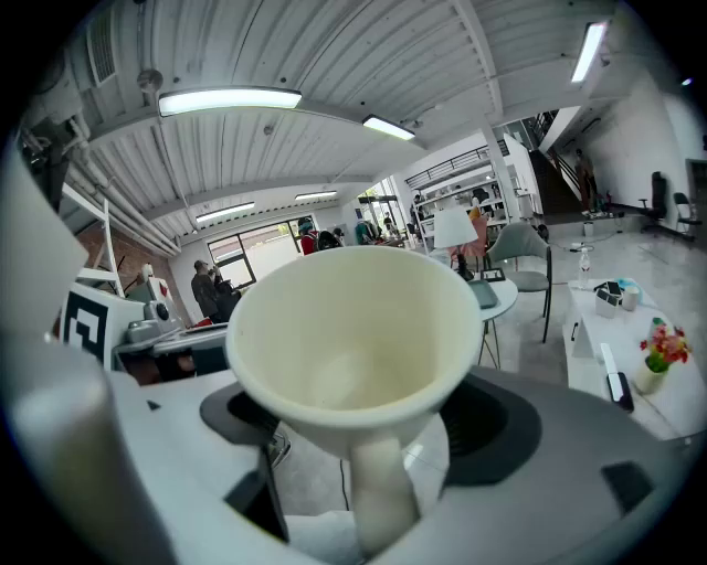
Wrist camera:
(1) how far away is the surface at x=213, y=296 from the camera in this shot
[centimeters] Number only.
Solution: 148.8
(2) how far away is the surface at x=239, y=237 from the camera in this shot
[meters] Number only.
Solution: 4.033
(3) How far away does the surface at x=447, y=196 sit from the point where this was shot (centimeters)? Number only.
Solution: 319.0
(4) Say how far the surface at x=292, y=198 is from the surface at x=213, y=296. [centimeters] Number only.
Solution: 361.6
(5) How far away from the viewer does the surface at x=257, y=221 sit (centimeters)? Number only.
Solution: 422.8
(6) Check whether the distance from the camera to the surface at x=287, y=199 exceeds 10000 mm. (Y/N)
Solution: N
